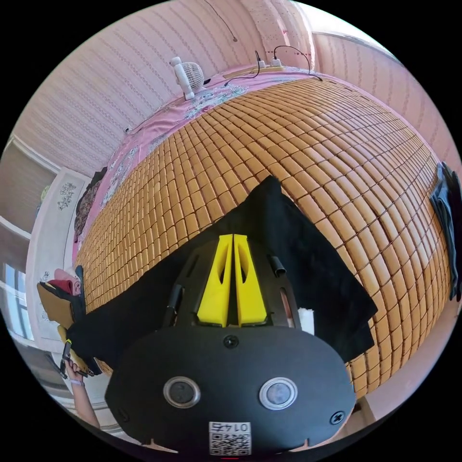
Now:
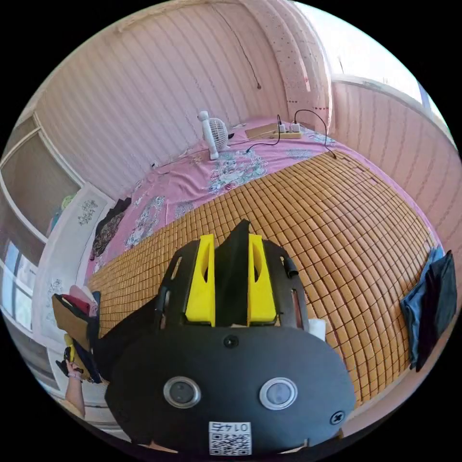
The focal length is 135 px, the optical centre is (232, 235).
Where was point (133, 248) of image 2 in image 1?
[107, 204]
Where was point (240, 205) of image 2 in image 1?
[219, 116]
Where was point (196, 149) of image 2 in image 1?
[170, 101]
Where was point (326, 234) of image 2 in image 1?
[327, 119]
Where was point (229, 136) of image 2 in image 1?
[206, 81]
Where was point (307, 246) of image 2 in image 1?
[307, 127]
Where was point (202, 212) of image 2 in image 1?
[178, 138]
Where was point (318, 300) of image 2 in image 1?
[344, 176]
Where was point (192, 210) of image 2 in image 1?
[166, 138]
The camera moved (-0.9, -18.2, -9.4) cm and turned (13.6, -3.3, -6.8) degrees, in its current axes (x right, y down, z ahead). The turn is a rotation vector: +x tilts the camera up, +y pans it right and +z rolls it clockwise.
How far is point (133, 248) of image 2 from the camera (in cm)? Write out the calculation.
Match in image 1: (107, 204)
Lens distortion: too large to triangulate
Depth by eye: about 66.7 cm
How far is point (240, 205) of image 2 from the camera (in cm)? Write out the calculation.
Match in image 1: (219, 116)
Lens distortion: too large to triangulate
Depth by eye: about 50.9 cm
